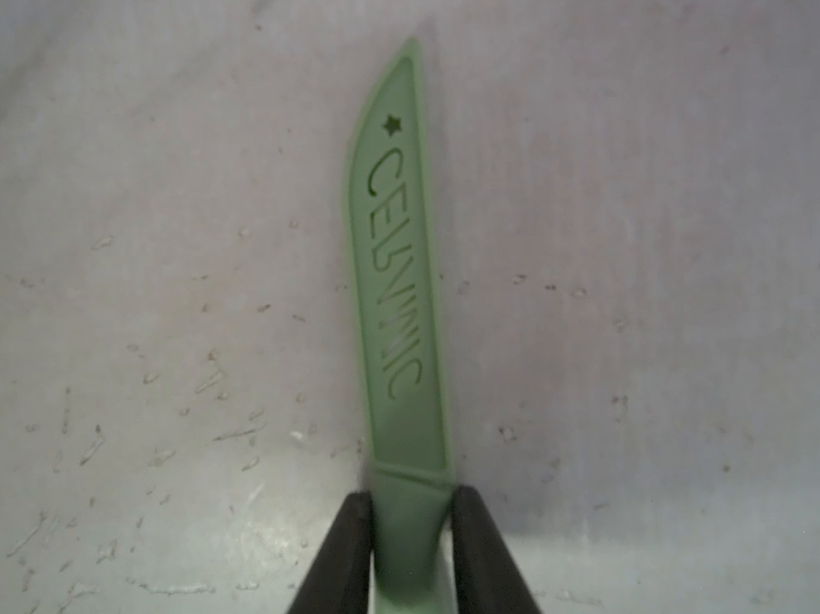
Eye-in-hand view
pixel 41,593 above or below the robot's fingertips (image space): below
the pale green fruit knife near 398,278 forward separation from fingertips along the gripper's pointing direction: 0.6 in
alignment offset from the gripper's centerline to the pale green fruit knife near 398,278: left by 0.1 in, up by 1.9 in
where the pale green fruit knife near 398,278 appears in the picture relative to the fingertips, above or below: above
